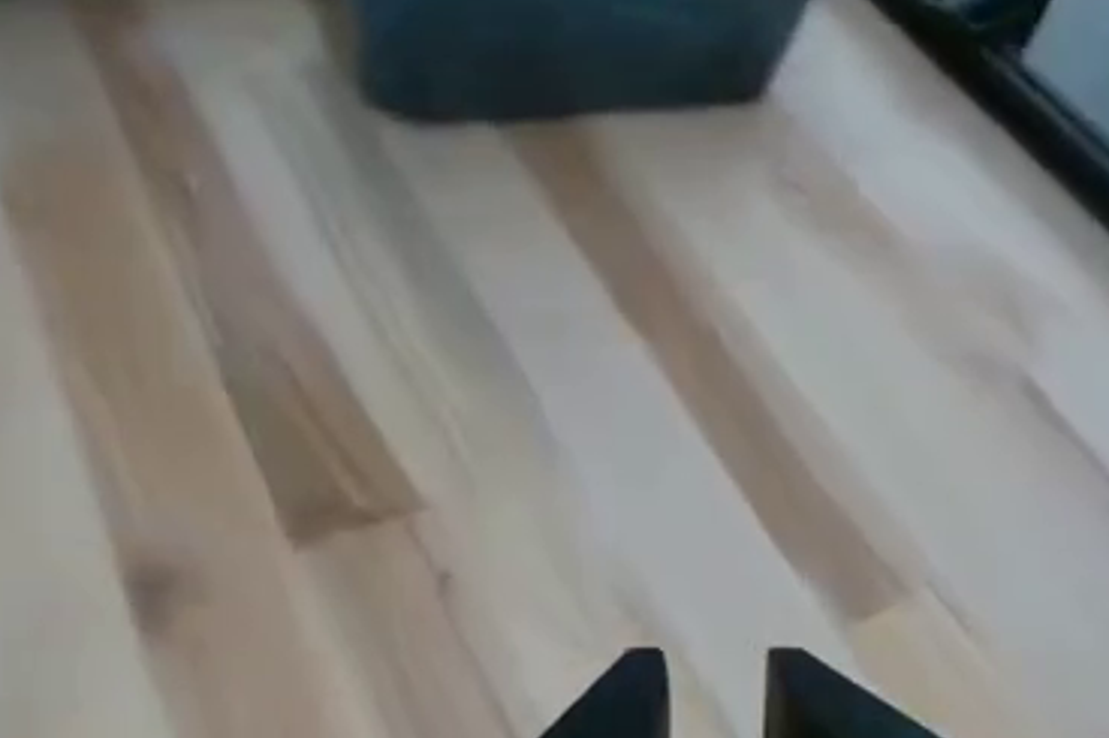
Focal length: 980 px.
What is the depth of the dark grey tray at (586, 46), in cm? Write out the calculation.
Actual span ≈ 17.3 cm
Edges: (354, 49), (785, 49)
Span in pixels = 785 - 354 = 431 px
Distance from the camera = focal length × actual span / span in pixels = 980 × 17.3 / 431 = 39.3 cm
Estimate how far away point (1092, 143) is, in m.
0.430
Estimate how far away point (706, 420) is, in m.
0.319
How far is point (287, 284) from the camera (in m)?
0.321
